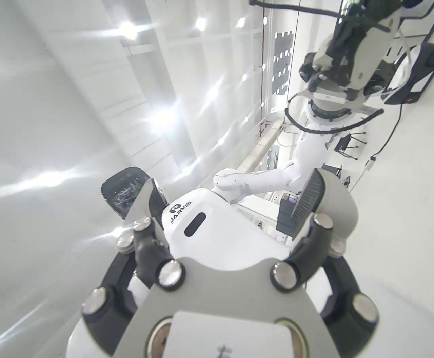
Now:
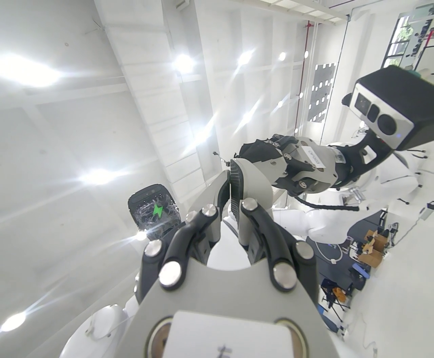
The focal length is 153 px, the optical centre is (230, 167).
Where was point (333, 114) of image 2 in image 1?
[294, 85]
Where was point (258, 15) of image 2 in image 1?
out of view
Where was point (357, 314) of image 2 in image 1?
hidden
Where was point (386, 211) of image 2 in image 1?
[340, 169]
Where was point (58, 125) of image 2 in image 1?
out of view
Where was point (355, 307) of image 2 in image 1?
hidden
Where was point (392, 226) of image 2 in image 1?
[345, 179]
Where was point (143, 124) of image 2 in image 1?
[91, 109]
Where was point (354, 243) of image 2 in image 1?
hidden
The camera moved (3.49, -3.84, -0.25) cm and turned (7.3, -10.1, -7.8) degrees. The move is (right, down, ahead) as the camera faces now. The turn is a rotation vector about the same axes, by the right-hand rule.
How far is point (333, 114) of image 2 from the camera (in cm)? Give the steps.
Match in image 1: (294, 85)
Lens distortion: small
Without the rotation = (294, 85) rotated by (-7.3, 10.1, 7.8) degrees = (334, 113)
Disparity in x = 334 − 333 = 1 px, too small to triangulate
Depth ≈ 675.9 cm
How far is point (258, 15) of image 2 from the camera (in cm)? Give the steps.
Match in image 1: out of view, so can't triangulate
Depth ≈ 486.7 cm
